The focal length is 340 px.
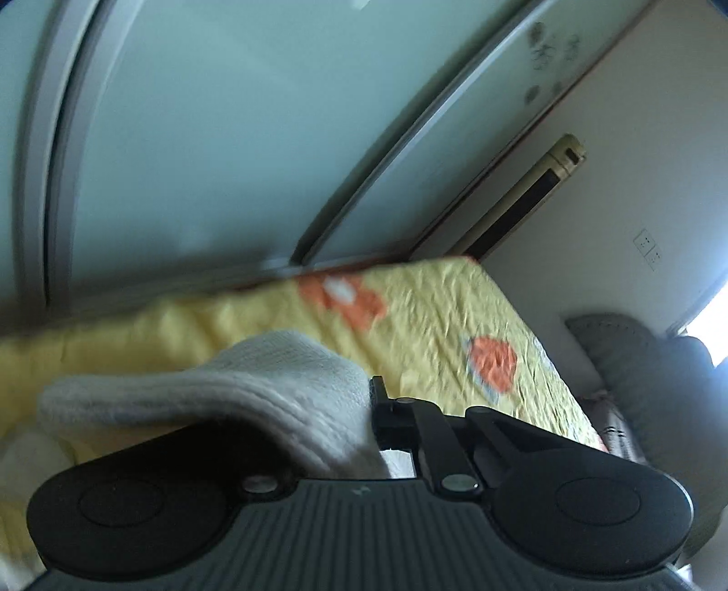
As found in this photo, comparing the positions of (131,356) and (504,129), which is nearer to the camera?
(131,356)

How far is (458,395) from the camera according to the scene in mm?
357

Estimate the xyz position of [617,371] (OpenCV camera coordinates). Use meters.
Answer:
(1.185, 0.321, 1.211)

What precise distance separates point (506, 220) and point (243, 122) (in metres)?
1.051

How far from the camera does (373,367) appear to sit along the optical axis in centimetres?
29.3

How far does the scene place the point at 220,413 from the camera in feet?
0.222

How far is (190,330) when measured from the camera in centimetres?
21.3

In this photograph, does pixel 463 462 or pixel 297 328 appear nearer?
pixel 463 462

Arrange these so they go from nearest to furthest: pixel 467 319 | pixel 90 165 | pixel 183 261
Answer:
1. pixel 90 165
2. pixel 467 319
3. pixel 183 261

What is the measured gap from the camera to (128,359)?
0.565 ft

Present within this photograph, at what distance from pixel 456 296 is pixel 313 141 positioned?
1.328 ft

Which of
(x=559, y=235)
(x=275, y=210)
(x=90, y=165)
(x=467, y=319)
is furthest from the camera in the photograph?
(x=559, y=235)

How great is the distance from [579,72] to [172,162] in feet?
5.168

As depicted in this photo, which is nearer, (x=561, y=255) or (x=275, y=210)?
(x=275, y=210)

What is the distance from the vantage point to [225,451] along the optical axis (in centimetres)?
6.5

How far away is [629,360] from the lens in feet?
3.848

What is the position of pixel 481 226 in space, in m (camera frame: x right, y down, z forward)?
(0.482, -0.297, 1.266)

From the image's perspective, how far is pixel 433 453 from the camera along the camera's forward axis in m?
0.069

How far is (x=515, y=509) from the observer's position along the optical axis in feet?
0.162

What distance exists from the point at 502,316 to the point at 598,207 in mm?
991

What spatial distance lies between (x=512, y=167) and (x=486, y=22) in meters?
0.876

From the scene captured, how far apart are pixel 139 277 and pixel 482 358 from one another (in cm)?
65.0

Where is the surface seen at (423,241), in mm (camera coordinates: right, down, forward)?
(309, -291, 1610)
